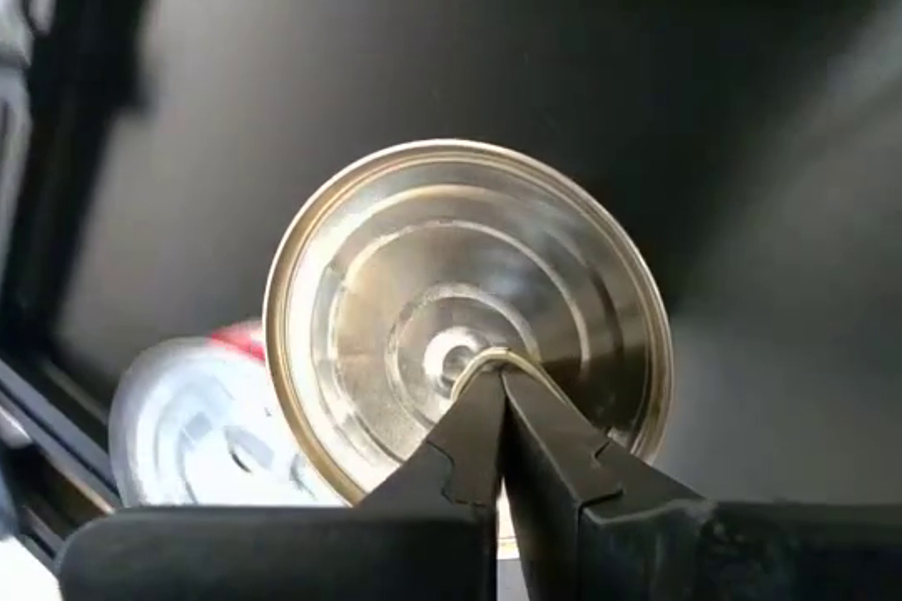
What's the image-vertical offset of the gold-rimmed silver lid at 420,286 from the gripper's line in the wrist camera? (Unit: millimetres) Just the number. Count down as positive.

-17

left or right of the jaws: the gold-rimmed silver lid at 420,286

left

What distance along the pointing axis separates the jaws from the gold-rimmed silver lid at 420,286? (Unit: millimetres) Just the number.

23

